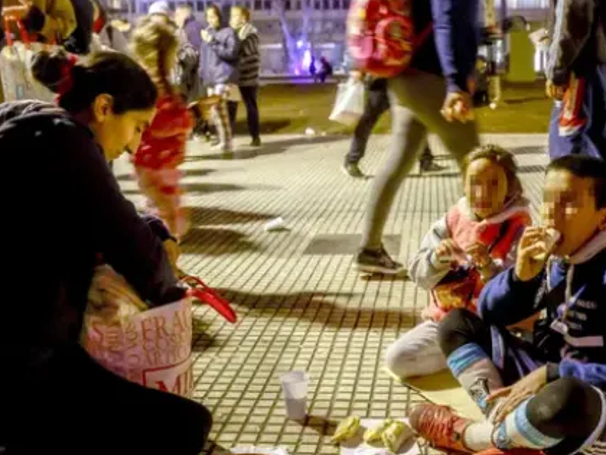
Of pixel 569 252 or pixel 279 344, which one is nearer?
pixel 569 252

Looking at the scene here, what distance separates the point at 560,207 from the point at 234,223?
457 centimetres

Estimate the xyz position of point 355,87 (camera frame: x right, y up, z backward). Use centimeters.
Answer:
(34, 91, -618)

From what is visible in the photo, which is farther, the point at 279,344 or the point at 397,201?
the point at 397,201

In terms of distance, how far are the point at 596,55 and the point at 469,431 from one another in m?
2.62

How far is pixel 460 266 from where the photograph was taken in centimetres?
412

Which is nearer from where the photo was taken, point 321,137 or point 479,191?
point 479,191

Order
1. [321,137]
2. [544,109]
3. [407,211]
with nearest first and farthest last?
[407,211] < [321,137] < [544,109]

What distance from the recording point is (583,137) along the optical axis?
492 cm

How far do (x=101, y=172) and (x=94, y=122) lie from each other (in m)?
0.25

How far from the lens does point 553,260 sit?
3192 millimetres

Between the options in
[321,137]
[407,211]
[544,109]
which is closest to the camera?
[407,211]

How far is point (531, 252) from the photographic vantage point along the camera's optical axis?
119 inches

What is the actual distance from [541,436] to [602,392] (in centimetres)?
24

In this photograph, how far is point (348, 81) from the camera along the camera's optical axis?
6.40 metres

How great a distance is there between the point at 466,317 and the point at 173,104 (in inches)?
79.1

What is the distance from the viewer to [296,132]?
48.9 ft

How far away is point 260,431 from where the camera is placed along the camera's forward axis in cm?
336

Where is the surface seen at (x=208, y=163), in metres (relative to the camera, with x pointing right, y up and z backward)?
(-1.10, 0.74, -11.20)

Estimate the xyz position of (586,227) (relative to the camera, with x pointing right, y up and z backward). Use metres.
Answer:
(0.90, 0.00, -2.97)

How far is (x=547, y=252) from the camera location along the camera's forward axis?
2.97 m

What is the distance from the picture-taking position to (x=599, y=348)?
2958 millimetres

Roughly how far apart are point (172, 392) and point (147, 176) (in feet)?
6.35
